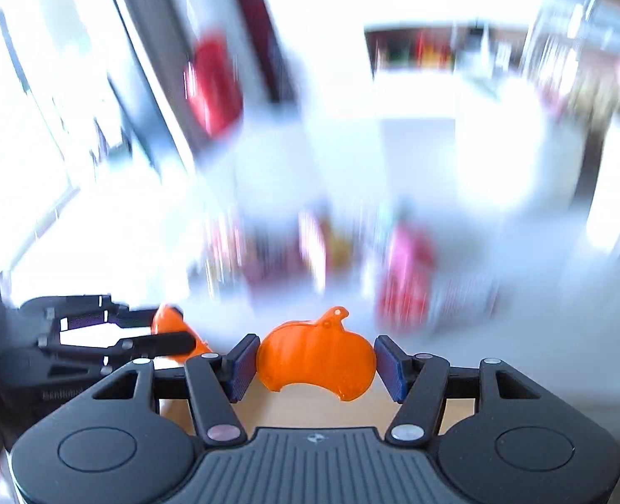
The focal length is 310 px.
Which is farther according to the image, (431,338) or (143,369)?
(431,338)

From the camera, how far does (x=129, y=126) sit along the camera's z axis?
5.192ft

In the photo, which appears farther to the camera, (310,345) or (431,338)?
(431,338)

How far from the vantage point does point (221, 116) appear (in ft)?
4.571

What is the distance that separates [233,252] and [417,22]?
1.408 metres

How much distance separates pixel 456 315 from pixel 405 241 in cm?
8.3

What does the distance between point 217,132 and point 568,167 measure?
1517mm

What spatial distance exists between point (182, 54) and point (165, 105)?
323 millimetres

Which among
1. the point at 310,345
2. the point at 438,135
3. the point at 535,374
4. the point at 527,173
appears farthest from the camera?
the point at 438,135

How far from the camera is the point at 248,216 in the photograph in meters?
0.425

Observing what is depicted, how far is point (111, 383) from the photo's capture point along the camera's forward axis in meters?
0.068

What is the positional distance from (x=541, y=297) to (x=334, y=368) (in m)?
0.247

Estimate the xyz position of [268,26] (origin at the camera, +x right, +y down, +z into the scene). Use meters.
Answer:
(-0.243, -1.297, 1.437)

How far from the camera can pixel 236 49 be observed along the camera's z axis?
1.400m

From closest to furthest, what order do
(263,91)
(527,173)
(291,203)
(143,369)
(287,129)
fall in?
(143,369) → (527,173) → (291,203) → (287,129) → (263,91)

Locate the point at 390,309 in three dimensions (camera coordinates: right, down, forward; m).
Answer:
(0.069, 0.048, 0.255)

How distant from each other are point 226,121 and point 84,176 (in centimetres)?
162.2

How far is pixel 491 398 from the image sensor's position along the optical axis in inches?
2.39

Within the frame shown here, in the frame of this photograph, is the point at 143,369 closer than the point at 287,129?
Yes

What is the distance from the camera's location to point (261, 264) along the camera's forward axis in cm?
32.0

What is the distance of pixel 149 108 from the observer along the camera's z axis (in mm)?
1446

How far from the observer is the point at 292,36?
1.332 metres

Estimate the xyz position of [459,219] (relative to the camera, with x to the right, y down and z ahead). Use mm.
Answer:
(175, -40, 335)
